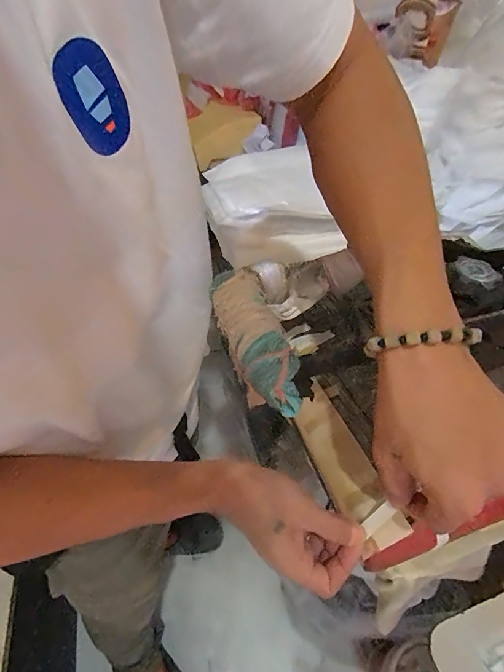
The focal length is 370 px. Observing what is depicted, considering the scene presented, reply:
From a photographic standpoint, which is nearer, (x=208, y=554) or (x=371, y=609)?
(x=371, y=609)

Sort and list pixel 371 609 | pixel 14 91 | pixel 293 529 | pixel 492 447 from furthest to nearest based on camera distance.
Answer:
pixel 371 609
pixel 293 529
pixel 492 447
pixel 14 91

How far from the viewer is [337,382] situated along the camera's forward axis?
412 millimetres

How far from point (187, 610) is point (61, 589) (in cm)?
69.6

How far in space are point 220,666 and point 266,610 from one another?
0.17 metres

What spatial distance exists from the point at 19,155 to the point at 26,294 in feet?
0.25

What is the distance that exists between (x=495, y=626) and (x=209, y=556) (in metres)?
0.88

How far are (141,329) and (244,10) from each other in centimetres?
23.2

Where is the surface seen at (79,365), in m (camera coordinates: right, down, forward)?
(-0.131, 0.023, 0.283)

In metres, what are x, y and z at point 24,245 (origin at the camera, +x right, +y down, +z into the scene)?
(-0.122, -0.048, 0.203)

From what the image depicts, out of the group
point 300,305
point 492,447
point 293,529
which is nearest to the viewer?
point 492,447

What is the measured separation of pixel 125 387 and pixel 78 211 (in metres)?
0.17

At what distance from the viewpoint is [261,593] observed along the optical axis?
1.03 meters

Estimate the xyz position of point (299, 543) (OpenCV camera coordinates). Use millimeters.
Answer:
(38, 168, 295)

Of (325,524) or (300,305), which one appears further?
(300,305)

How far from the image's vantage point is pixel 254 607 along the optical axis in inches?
39.76

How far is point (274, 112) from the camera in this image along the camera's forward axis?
1076 millimetres

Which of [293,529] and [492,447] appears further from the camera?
[293,529]

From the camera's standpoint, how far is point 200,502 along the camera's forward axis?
296 millimetres

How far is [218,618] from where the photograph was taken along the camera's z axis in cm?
99.3

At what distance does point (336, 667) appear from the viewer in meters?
0.90

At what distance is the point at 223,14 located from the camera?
0.24 m

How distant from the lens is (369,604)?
0.73 meters
